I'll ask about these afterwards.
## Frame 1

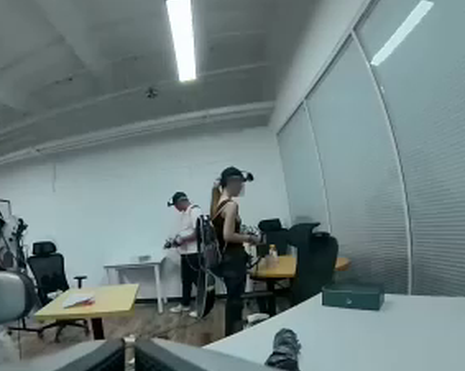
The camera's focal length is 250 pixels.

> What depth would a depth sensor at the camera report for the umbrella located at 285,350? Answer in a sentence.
The camera sees the umbrella located at 285,350 at a depth of 58 centimeters.
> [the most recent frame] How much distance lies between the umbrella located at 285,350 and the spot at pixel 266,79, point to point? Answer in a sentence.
As the crow flies, the umbrella located at 285,350 to the spot at pixel 266,79 is 362 centimeters.
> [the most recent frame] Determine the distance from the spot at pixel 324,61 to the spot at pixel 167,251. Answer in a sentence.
The spot at pixel 324,61 and the spot at pixel 167,251 sit about 290 centimeters from each other.
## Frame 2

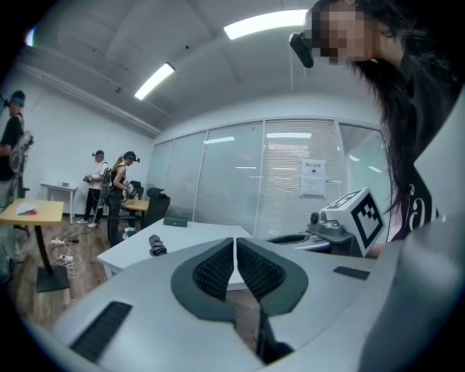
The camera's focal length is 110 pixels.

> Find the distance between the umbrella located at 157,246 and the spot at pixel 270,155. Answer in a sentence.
The straight-line distance between the umbrella located at 157,246 and the spot at pixel 270,155 is 150 centimeters.
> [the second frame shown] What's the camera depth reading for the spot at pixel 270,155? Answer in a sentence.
The spot at pixel 270,155 is at a depth of 142 centimeters.
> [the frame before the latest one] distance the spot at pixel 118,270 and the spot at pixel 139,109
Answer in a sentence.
distance from the spot at pixel 118,270 to the spot at pixel 139,109 is roughly 251 centimeters
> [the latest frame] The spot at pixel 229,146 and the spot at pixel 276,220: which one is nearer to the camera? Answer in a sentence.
Measured from the camera, the closer of the spot at pixel 229,146 and the spot at pixel 276,220 is the spot at pixel 276,220.
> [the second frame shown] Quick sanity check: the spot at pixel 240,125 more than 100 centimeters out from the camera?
yes
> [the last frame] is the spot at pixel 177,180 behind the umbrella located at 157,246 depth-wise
yes
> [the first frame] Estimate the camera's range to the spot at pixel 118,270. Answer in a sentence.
The spot at pixel 118,270 is at a depth of 323 centimeters.
